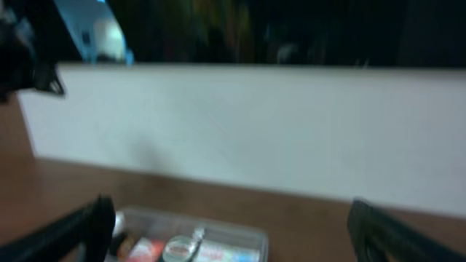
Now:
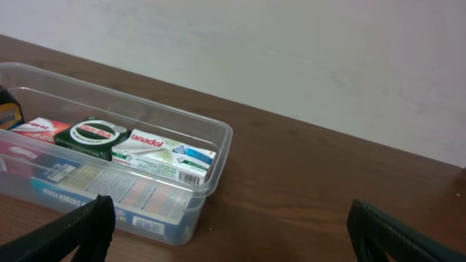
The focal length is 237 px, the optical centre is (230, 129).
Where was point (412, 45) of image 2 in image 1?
[400, 126]
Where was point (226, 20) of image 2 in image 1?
[249, 133]
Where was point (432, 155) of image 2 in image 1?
[463, 211]
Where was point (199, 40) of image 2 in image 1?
[231, 149]
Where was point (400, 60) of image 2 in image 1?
[395, 138]
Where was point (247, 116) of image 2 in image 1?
[280, 203]
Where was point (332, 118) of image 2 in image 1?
[353, 191]
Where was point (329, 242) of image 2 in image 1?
out of view
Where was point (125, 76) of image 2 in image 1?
[181, 184]
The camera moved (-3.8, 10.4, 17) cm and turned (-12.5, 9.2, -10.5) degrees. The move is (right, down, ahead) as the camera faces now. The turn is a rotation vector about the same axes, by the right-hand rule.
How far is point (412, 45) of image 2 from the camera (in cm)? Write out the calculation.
In image 1: (400, 126)
Lens distortion: small
Corrected for the turn = (400, 126) rotated by (12.5, -9.2, 10.5) degrees = (352, 102)
Shift in x = 352 − 412 = -60 px
Pixels from centre = 352 − 230 = 122 px
Depth = (focal length × move right − pixels from centre × move ahead) ÷ shift = (237 × (-3.8) − 122 × 17) ÷ (-60) = (-900.6 − 2074) ÷ (-60) = -2974.6 ÷ (-60) = 49.6 cm
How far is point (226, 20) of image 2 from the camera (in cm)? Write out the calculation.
In image 1: (249, 133)
Lens distortion: small
Corrected for the turn = (249, 133) rotated by (12.5, -9.2, 10.5) degrees = (215, 81)
Shift in y = 81 − 20 = 61 px
Pixels from centre = 81 − 129 = -48 px
Depth = (focal length × move down − pixels from centre × move ahead) ÷ shift = (237 × 10.4 − (-48) × 17) ÷ 61 = (2464.8 − (-816)) ÷ 61 = 3280.8 ÷ 61 = 53.8 cm
